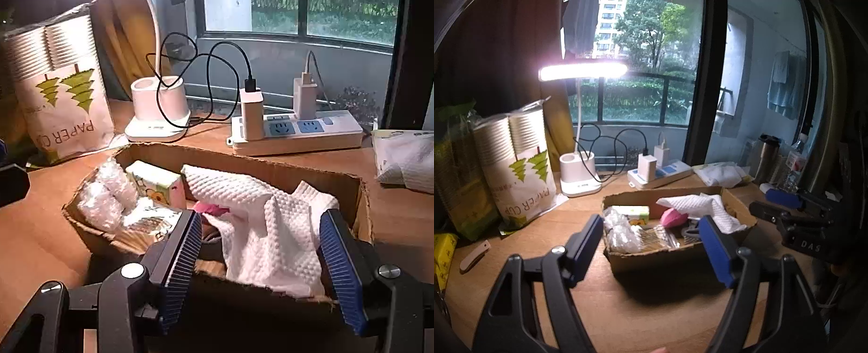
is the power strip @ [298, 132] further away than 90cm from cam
nope
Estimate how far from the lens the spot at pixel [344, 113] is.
approximately 41.9cm
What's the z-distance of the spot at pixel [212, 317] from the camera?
approximately 22.9cm
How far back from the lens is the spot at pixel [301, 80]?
approximately 39.0cm
